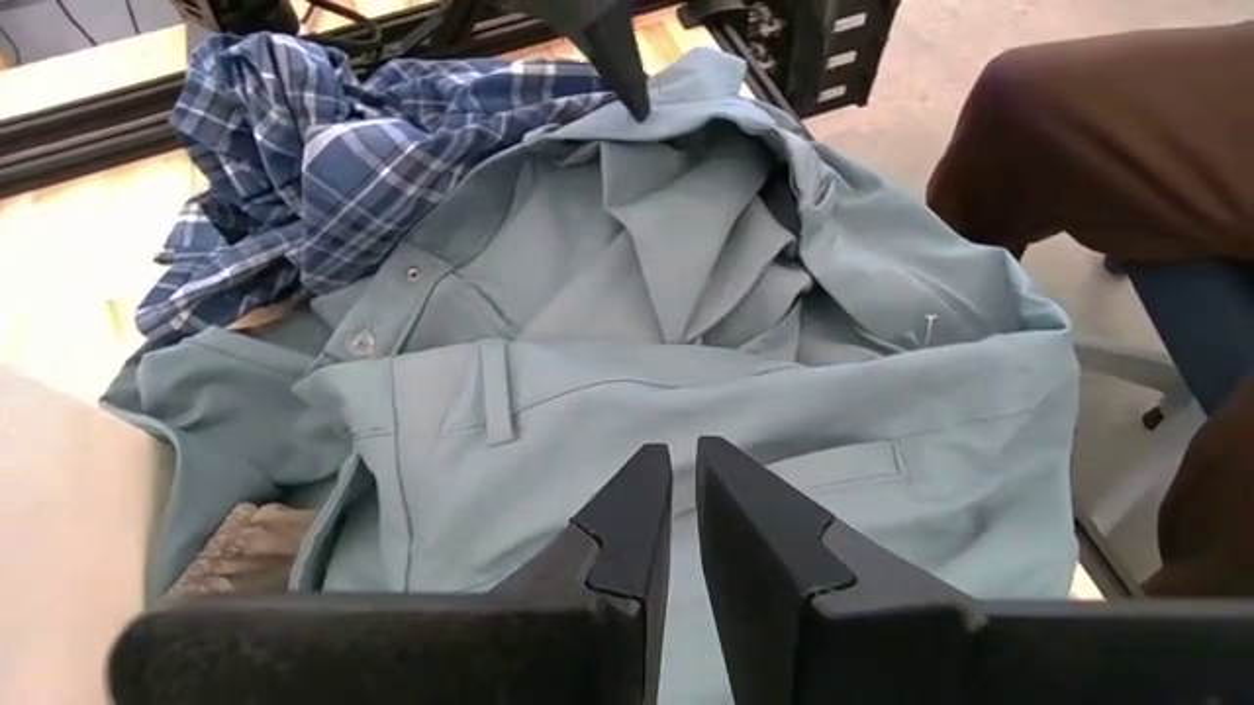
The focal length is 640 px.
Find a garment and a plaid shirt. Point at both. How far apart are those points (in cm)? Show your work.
Garment: at (673, 282), depth: about 30.3 cm
Plaid shirt: at (334, 155), depth: about 30.4 cm
Gap in the image plane: about 17.4 cm
Depth gap = 30.4 - 30.3 = 0.1 cm
Distance = sqrt(gap in the image plane^2 + depth gap^2) = sqrt(17.4^2 + 0.1^2) = 17.4 cm
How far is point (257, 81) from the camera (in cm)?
33.4
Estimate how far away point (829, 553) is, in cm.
6.5
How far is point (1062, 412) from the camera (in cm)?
27.8
